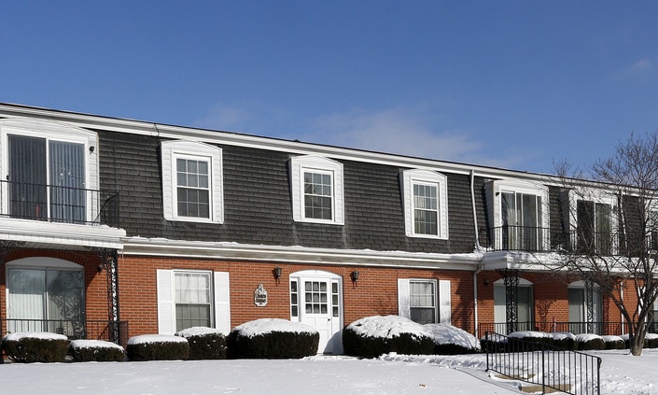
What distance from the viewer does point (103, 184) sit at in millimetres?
20490

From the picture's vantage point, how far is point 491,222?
2600 centimetres

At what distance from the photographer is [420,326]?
21367 mm

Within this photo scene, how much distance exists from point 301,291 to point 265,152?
3.88 meters

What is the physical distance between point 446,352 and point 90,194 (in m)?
9.63

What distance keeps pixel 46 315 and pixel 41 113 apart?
4.66 m

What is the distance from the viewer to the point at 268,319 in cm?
2038

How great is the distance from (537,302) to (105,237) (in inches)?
559

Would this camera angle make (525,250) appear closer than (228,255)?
No

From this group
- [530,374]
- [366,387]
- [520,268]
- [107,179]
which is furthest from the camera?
[520,268]

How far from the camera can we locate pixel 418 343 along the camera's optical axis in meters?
20.7

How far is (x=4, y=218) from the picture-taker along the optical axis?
1883 centimetres

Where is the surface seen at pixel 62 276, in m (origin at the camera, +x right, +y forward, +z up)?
(-6.20, 20.00, -1.86)

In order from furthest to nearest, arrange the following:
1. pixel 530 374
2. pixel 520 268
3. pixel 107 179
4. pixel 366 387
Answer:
pixel 520 268
pixel 107 179
pixel 530 374
pixel 366 387

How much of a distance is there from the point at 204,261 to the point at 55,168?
421cm

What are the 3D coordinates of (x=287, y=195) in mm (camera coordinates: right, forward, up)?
(-1124, 22827, 44)

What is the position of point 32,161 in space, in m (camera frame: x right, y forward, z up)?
(-6.80, 19.87, 0.82)

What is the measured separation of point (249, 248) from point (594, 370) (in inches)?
363

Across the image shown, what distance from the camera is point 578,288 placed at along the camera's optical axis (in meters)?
27.8

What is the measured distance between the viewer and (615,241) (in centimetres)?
2562

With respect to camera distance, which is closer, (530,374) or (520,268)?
(530,374)

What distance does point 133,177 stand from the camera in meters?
20.9
